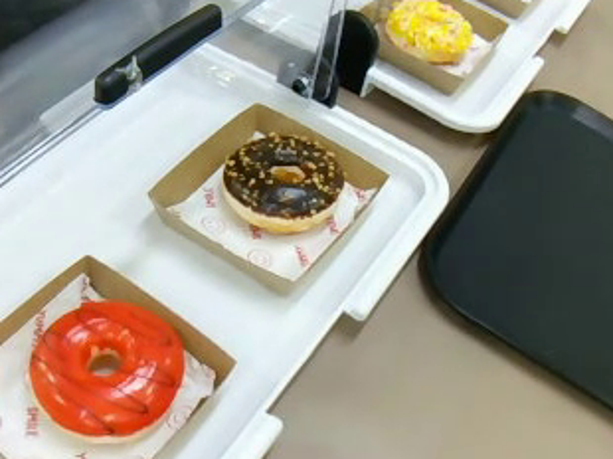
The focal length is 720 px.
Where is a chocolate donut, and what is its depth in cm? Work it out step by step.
Pixel: (281, 179)
Opposite edges: (224, 183), (343, 183)
Size in the image = 343 − 224 = 119 px
True size ≈ 9.2 cm
Distance from the camera = focal length × true size / size in the image = 720 × 9.2 / 119 = 55.7 cm
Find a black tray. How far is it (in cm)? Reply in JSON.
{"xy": [580, 246], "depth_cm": 59.0}
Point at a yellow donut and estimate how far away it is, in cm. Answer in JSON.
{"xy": [422, 24], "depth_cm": 68.7}
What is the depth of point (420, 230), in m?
0.54
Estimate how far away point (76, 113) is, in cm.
33.3
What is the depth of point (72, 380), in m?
0.42
